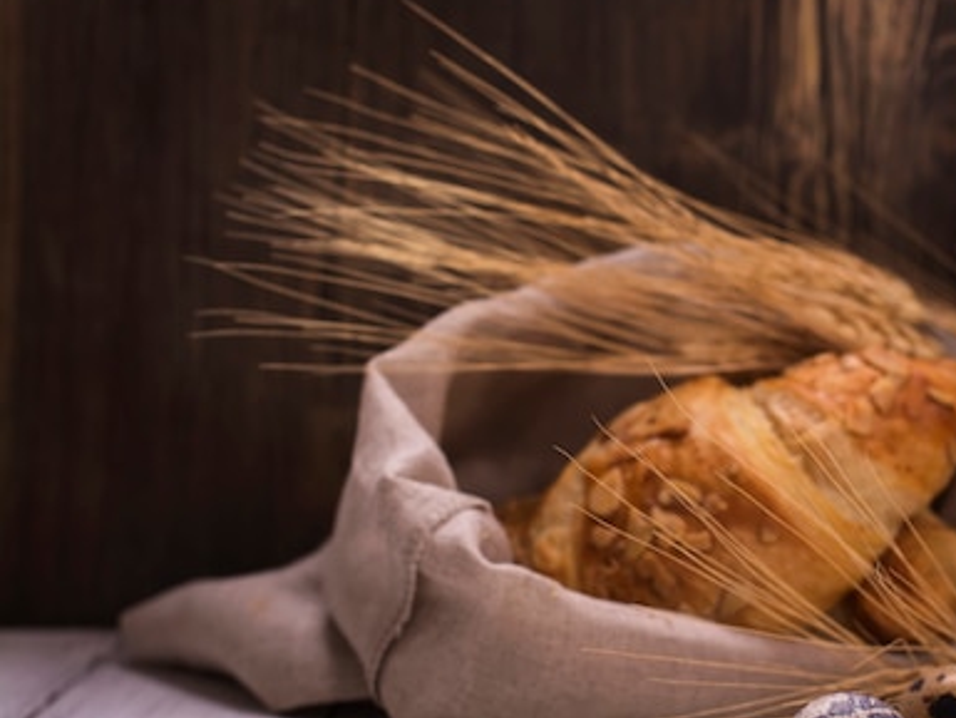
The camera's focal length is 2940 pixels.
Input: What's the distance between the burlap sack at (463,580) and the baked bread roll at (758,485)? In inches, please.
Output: 2.9in or so.
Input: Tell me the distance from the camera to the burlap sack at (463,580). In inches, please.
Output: Its depth is about 26.6in.
